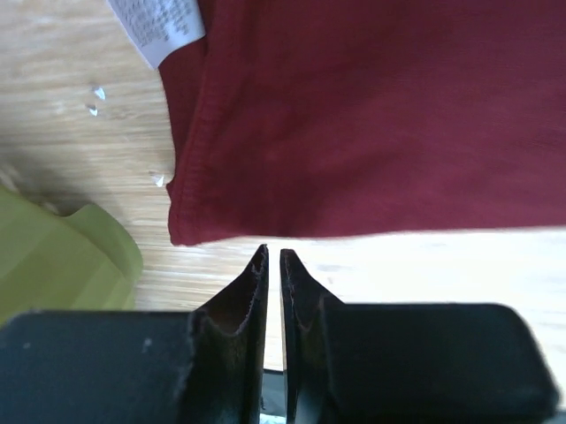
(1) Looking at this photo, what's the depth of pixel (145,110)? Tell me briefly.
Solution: Measured from the camera, pixel (145,110) is 15.4 centimetres away.
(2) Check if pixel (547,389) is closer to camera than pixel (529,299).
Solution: yes
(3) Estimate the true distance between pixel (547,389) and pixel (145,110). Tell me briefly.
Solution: The estimated distance from pixel (145,110) to pixel (547,389) is 16.2 centimetres.
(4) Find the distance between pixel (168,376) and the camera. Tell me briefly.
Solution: Pixel (168,376) appears at a camera distance of 3.0 centimetres.
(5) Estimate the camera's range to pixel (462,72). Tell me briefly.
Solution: Pixel (462,72) has a depth from the camera of 10.0 centimetres.
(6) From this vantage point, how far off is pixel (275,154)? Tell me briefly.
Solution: Looking through the camera, pixel (275,154) is about 13.0 centimetres away.
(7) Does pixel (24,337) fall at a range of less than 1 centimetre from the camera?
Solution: no
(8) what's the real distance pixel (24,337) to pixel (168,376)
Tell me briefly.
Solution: Pixel (168,376) lies at a distance from pixel (24,337) of about 1.5 centimetres.
